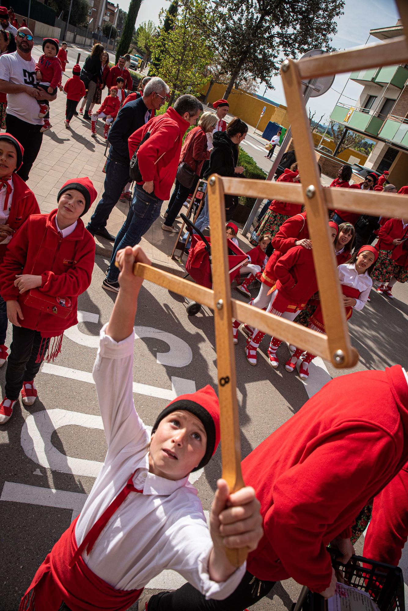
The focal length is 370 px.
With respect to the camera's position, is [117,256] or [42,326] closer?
[117,256]

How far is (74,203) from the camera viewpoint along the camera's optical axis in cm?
265

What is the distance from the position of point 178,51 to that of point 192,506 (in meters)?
14.6

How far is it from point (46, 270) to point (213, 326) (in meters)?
3.22

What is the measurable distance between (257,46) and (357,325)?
1653 centimetres

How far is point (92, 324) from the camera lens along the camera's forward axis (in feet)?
14.1

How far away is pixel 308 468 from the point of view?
4.81 feet

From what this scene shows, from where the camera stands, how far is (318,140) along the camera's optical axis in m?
38.4

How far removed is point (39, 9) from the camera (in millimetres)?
31953

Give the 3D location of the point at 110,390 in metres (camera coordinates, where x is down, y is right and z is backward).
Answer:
(0.35, -0.38, -1.52)

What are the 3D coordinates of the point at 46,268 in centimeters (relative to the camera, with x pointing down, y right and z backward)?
(-26, -112, -266)

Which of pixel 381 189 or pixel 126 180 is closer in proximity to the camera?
pixel 126 180

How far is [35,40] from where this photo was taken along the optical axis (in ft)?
98.1

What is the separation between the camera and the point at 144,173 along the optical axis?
14.1 ft

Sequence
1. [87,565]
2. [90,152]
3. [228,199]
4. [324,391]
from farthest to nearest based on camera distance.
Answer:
1. [90,152]
2. [228,199]
3. [324,391]
4. [87,565]

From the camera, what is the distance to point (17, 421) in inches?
117

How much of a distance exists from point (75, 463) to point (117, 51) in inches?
1306

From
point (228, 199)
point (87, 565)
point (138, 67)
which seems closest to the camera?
point (87, 565)

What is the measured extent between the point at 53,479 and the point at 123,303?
2053 mm

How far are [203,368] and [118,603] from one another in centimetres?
296

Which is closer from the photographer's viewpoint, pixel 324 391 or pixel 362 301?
pixel 324 391

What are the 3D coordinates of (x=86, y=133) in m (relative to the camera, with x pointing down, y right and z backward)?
(-5.29, -3.62, -11.46)

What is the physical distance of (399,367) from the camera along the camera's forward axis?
1620 millimetres
